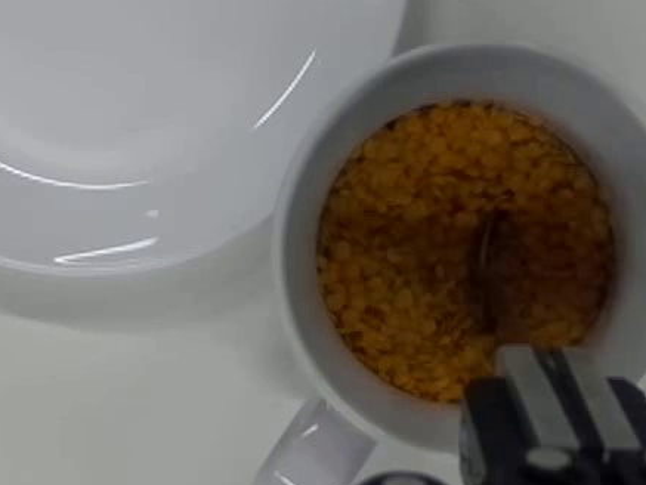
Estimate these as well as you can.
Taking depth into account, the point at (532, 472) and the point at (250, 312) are 20 centimetres apart.
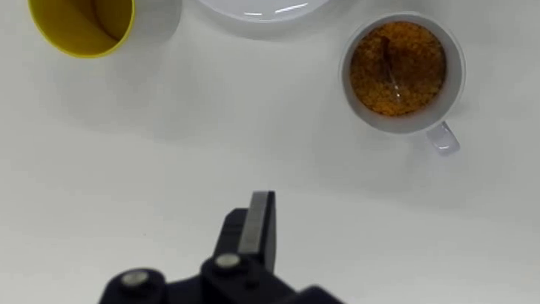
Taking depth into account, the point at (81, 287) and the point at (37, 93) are 21 centimetres apart.
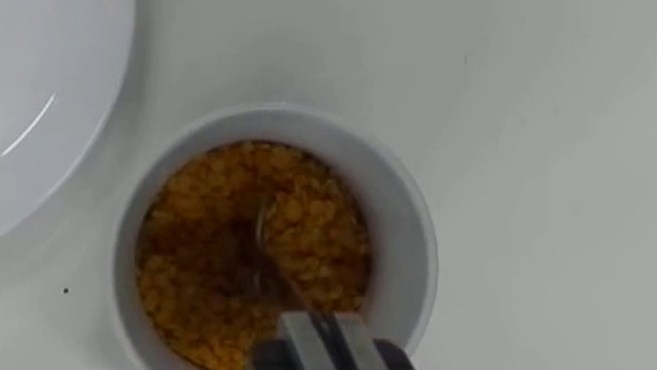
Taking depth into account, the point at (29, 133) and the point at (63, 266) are 5 centimetres apart.
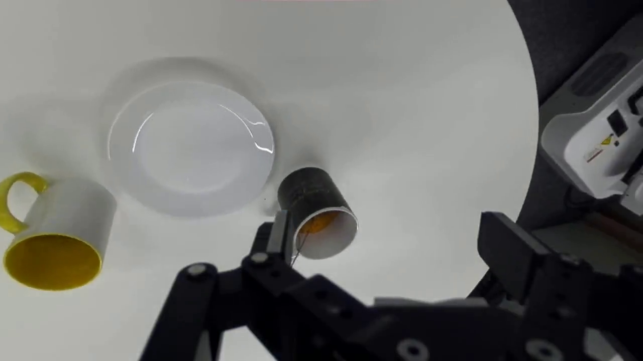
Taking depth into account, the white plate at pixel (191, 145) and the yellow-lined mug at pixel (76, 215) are 14 centimetres apart.
